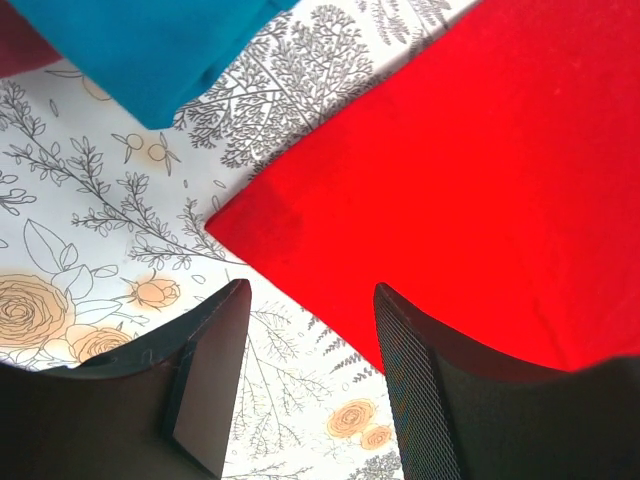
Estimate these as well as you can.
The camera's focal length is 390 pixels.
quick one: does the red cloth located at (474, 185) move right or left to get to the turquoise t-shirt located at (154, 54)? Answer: left
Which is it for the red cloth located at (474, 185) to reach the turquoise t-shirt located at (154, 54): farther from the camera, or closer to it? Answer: closer
